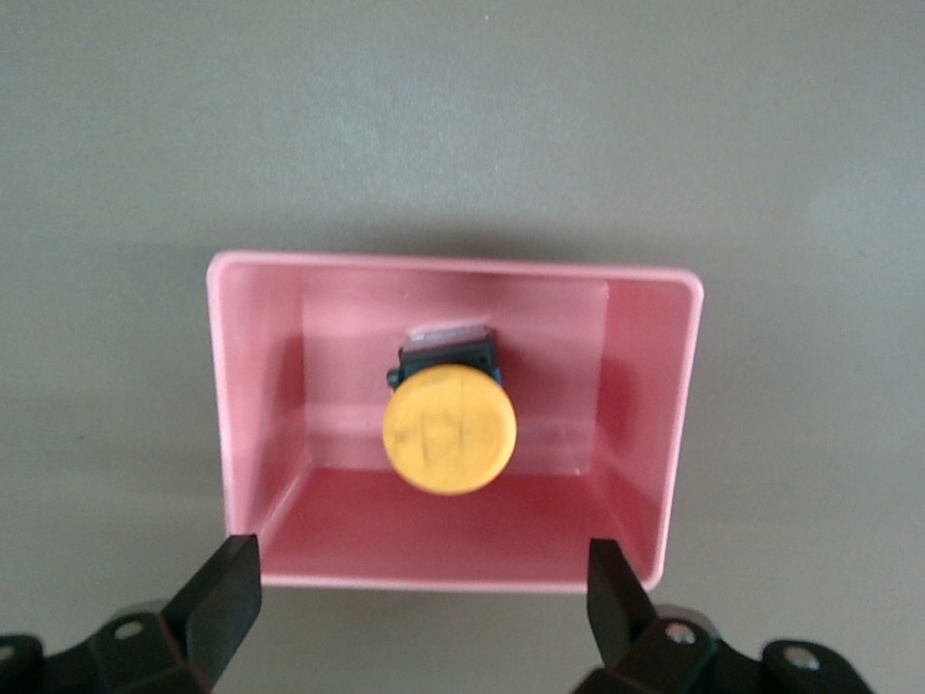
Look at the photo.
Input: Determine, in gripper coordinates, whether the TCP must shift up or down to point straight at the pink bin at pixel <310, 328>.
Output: Up
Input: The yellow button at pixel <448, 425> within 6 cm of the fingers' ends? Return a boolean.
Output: True
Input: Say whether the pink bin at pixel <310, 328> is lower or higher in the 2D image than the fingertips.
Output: Higher
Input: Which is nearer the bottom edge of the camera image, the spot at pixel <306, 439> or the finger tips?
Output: The finger tips
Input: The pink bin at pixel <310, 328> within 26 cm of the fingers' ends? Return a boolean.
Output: True
